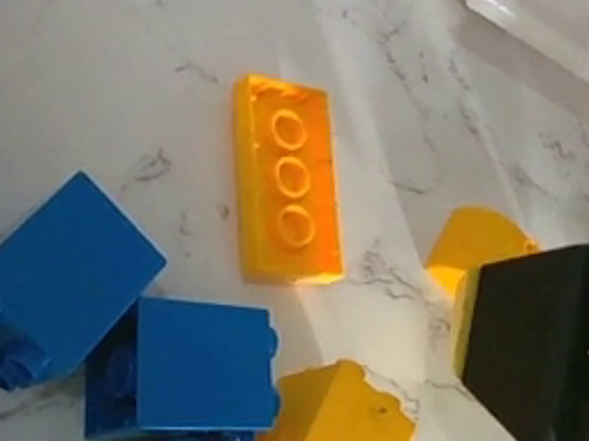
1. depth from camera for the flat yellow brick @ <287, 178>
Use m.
About 0.287 meters
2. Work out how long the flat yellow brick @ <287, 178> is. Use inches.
About 2.6 inches
